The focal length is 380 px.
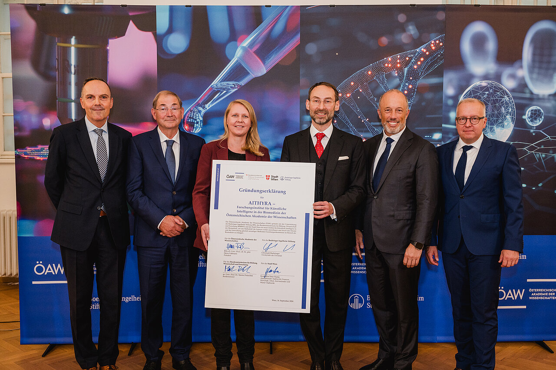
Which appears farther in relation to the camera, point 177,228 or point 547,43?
point 547,43

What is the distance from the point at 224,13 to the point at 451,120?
2.27m

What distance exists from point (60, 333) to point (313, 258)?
2.51 m

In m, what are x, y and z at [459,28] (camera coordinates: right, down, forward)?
(1.65, -1.41, 3.46)

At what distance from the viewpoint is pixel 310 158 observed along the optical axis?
2.80 meters

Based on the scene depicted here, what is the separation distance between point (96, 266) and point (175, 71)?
1.79 metres

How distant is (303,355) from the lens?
331 centimetres

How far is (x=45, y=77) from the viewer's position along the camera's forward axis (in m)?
3.39

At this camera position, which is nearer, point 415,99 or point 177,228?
point 177,228

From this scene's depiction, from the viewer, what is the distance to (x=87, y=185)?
2.77 metres

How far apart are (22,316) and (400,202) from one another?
3428 mm

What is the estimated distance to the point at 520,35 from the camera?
3.49 meters

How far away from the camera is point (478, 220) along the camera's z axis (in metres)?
2.64

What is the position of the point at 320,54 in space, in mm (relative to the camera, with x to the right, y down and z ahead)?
(387, -1178, 3457)

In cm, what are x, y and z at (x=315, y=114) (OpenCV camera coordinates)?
(28, -52, 281)

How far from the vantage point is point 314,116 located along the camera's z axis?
9.25ft

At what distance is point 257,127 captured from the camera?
3.33 meters

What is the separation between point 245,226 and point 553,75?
3171 mm

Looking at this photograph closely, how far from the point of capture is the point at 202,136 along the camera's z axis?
3504 millimetres

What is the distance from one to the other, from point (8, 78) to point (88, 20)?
244 cm

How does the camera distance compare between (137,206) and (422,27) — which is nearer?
(137,206)
